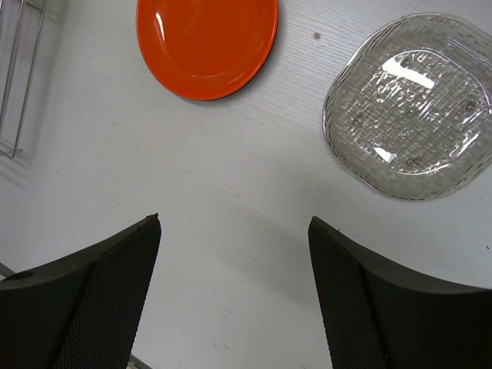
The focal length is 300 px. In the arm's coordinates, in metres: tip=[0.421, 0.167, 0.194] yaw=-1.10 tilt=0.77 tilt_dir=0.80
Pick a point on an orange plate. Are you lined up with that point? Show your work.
Orange plate: pixel (204, 48)
Going straight down, the gripper lands at: (291, 177)
Offset right in the picture ≈ -0.095 m
Offset up in the picture ≈ 0.134 m
Picture right, in the arm's axes = (cos(yaw), sin(yaw)) = (cos(-1.10), sin(-1.10)) = (0.454, -0.891)
Picture up, in the arm's axes = (-sin(yaw), cos(yaw)) = (0.891, 0.454)
Move = offset right × picture right + offset up × picture up = -0.095 × (0.454, -0.891) + 0.134 × (0.891, 0.454) = (0.076, 0.145) m
Target = tip + move = (0.421, 0.167) + (0.076, 0.145) = (0.497, 0.312) m
Length of the move = √(0.076² + 0.145²) = 0.164 m
Lined up (within 0.02 m)? 0.164 ≥ 0.02, so no
